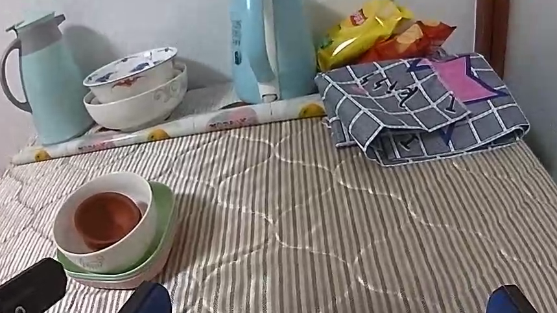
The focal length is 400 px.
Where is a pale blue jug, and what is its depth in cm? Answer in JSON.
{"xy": [49, 74], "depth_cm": 55.8}
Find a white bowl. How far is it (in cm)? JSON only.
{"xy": [121, 255], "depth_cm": 33.5}
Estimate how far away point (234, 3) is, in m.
0.573
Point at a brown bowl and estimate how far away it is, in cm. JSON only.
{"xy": [103, 218], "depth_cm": 37.5}
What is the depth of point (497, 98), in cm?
52.3
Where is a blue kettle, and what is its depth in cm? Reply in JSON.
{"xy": [273, 50], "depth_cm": 57.1}
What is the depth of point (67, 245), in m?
0.341
